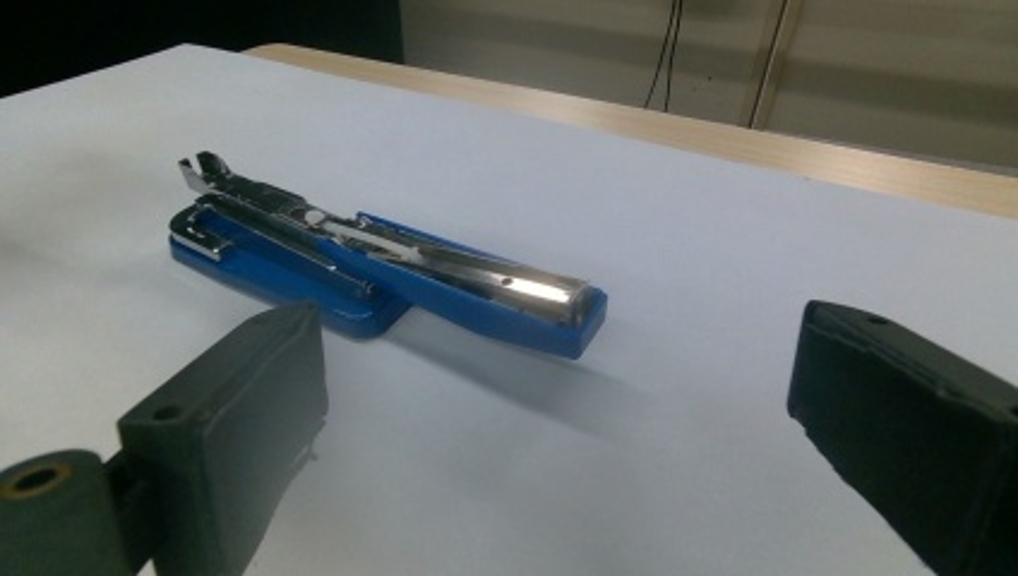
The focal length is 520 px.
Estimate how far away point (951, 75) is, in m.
1.083
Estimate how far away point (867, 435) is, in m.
0.073
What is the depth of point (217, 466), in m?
0.061
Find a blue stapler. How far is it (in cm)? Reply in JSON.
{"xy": [361, 265], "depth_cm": 19.9}
